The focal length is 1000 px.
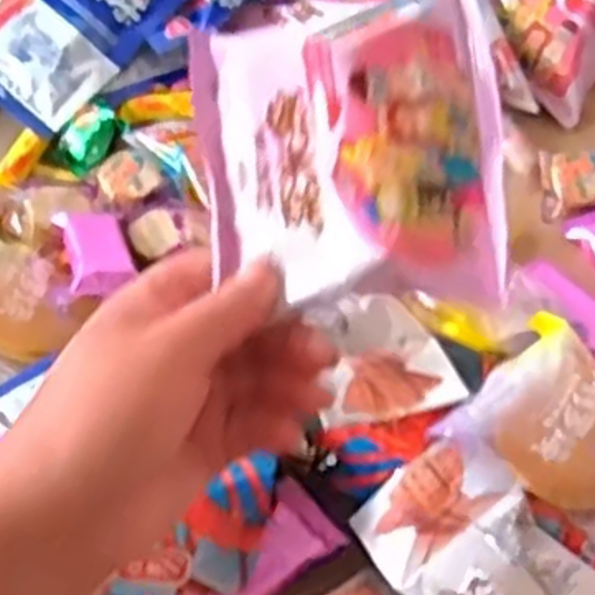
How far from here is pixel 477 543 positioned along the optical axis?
0.448 meters

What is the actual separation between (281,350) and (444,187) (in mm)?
88

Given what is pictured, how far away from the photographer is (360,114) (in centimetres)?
36.6

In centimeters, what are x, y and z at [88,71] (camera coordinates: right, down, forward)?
(-13.9, -15.0, 68.9)

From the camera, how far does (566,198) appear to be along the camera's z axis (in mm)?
608

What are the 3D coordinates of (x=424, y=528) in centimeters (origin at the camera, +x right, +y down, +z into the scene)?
(6.0, 11.0, 46.7)

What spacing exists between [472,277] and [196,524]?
0.175 metres

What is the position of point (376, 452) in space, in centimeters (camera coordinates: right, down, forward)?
(4.0, 7.8, 49.6)

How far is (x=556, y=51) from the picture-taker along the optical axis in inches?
25.76

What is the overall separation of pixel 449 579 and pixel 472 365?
119mm

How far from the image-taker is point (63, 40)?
691 millimetres

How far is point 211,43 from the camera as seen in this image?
15.65 inches

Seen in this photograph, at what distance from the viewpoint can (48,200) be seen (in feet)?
2.064

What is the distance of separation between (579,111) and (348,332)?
26.6 cm

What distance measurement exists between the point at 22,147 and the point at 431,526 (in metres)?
0.384

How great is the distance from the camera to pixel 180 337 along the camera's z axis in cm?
34.7

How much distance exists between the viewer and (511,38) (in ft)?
2.182

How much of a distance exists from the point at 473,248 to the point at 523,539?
0.145m
